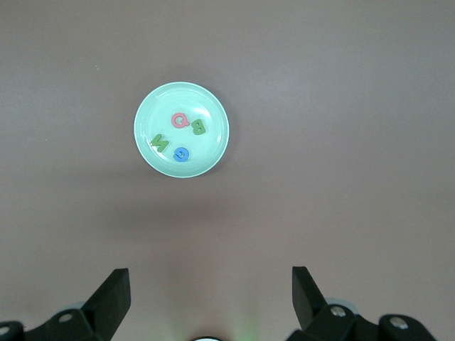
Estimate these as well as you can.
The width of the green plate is 0.196 m.
